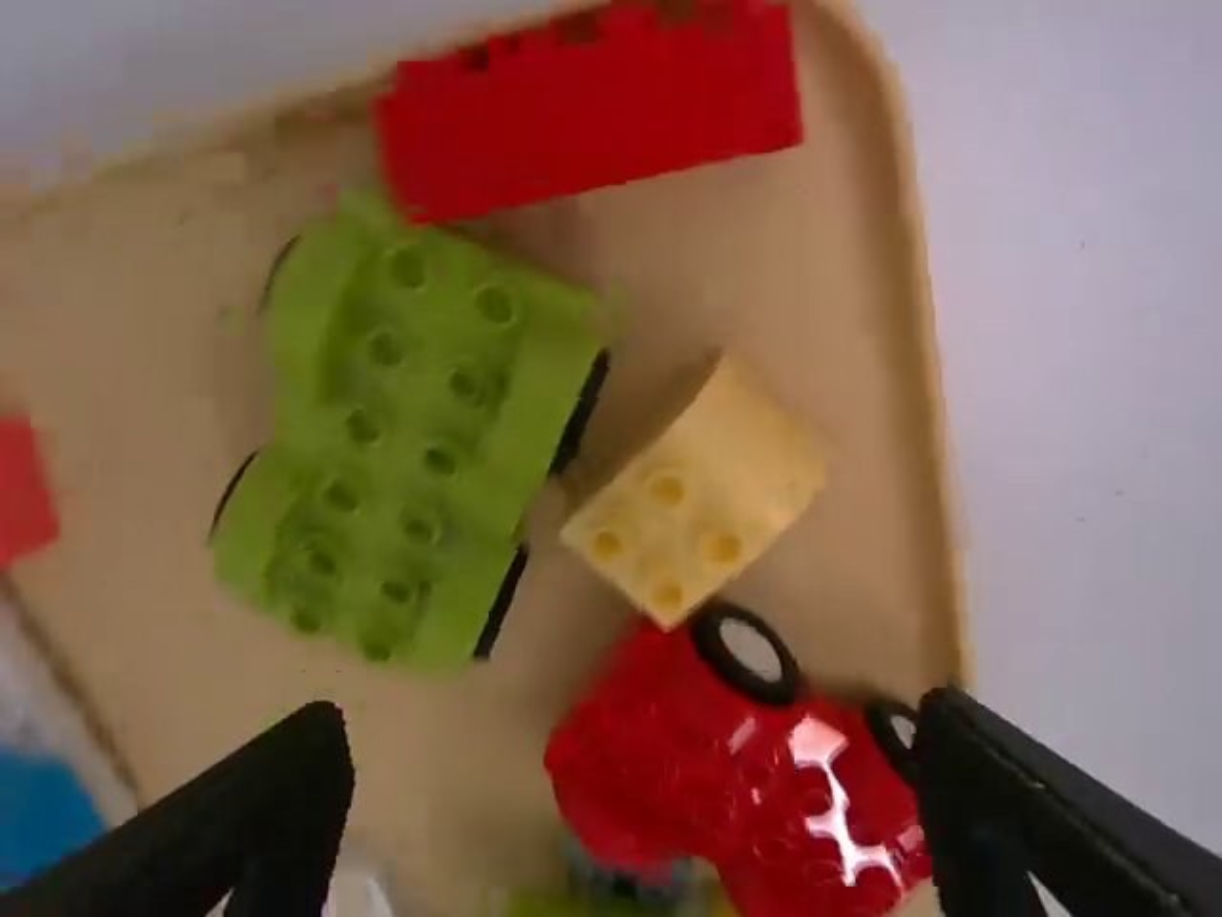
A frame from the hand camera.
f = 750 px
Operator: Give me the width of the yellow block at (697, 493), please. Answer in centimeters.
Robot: It measures about 3.2 centimeters.
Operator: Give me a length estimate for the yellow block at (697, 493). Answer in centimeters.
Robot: It measures roughly 4.9 centimeters.
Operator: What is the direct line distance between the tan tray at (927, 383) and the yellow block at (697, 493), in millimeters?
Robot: It comes to 53 millimeters.
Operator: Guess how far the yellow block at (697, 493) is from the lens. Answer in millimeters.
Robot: I'd say 142 millimeters.
